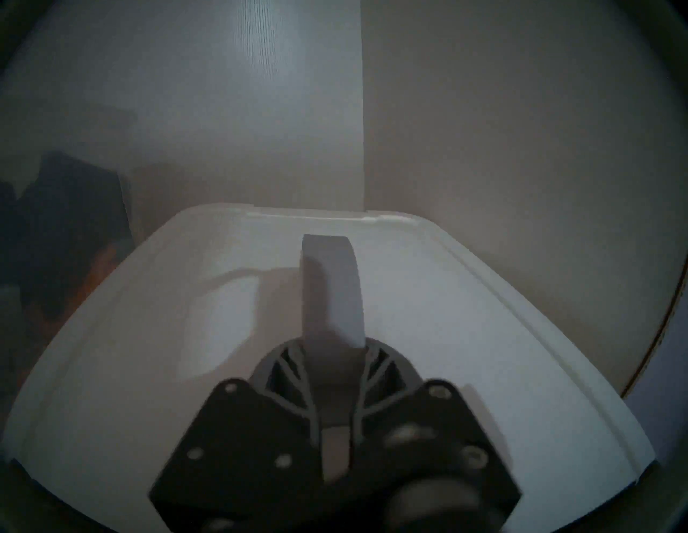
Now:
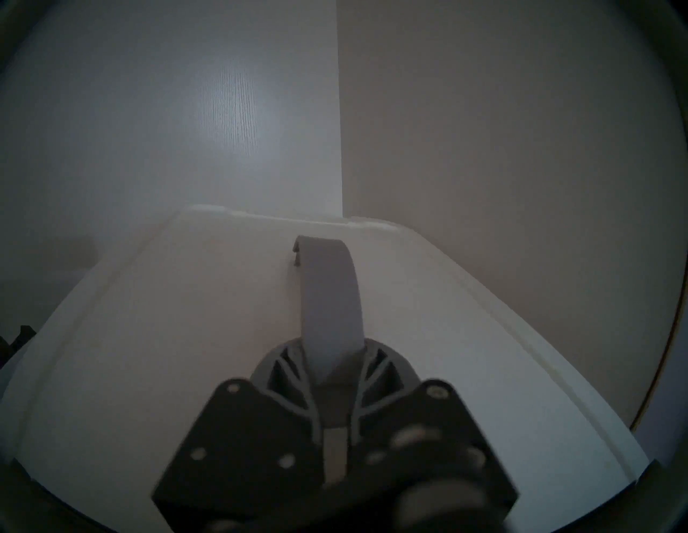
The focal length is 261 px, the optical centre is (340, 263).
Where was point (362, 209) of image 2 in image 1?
[381, 75]
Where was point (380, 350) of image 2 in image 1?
on the gripper
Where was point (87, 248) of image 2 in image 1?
[104, 134]
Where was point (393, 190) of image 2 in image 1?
[411, 34]
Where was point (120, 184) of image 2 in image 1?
[136, 69]
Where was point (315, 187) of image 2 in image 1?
[331, 61]
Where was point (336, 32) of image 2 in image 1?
out of view
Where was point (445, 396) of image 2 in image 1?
on the gripper
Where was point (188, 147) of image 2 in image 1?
[201, 27]
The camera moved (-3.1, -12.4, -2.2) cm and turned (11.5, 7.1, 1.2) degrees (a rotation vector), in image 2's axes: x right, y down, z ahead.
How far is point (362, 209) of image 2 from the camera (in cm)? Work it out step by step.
Same point in image 1: (381, 75)
Lens distortion: too large to triangulate
Depth by eye: about 47.2 cm
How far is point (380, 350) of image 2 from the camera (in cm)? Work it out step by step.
Same point in image 1: it moves with the camera, so can't triangulate
Depth by eye: about 10.6 cm
